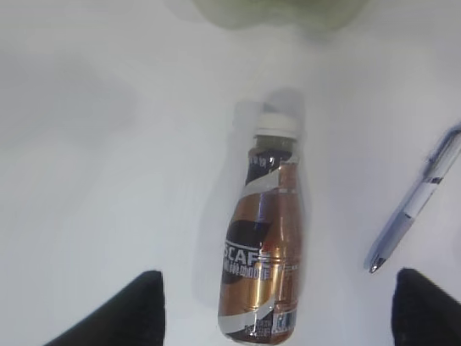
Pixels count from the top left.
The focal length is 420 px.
[INFO] fingertip approach offset of the coffee bottle at pixel column 263, row 255: 146 mm
[INFO] the coffee bottle at pixel column 263, row 255 horizontal offset from tool tip: left: 8 mm
